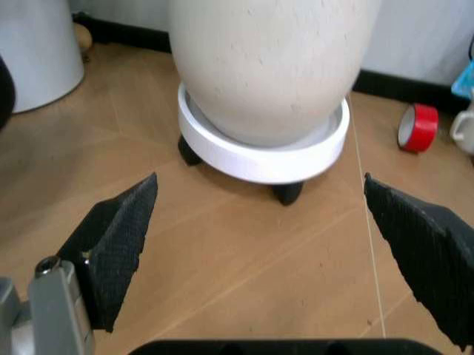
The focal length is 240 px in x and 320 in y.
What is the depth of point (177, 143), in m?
0.618
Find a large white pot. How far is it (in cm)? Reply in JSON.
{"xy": [267, 66], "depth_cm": 34.8}
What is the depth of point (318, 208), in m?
0.511
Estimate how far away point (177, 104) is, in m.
0.740
